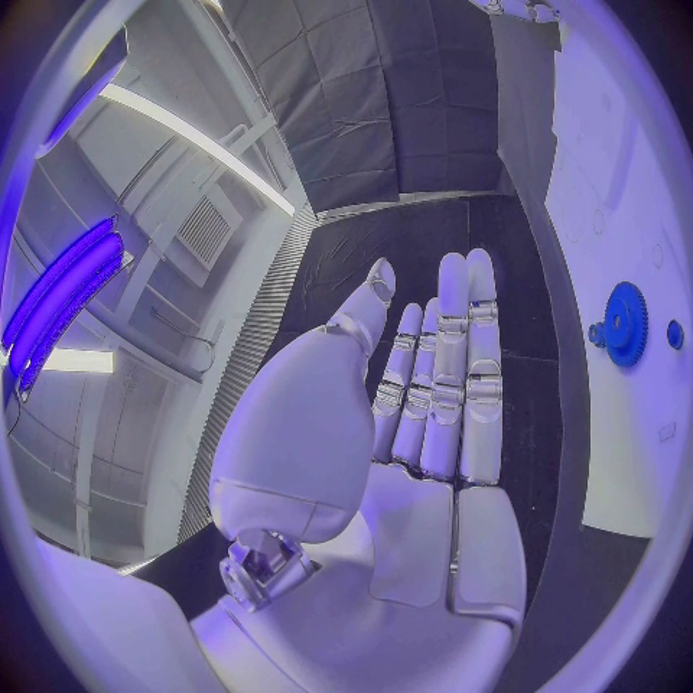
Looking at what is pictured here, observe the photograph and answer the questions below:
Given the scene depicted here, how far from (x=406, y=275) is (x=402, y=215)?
1.521ft

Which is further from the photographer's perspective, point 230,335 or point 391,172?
point 230,335

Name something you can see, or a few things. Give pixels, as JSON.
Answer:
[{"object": "blue gear", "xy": [624, 322]}]

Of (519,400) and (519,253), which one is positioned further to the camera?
(519,253)

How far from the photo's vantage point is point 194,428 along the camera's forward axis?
138.2cm

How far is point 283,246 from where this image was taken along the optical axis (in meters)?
1.781

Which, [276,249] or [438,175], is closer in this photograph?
[438,175]

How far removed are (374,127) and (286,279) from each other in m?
1.109

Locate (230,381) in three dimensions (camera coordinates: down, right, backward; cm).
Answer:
(21.6, -96.0, -139.4)

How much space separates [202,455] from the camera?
3.975ft

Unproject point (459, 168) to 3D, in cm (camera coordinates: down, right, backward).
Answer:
(-99.5, 75.6, -101.6)

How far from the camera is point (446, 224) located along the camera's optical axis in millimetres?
1032

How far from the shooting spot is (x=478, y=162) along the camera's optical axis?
929 mm

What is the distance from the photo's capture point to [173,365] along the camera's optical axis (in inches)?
55.96

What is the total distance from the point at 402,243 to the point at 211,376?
1816 millimetres

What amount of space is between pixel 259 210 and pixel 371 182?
1.618 m

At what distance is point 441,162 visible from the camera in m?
1.035

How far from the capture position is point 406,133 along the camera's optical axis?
0.949 metres
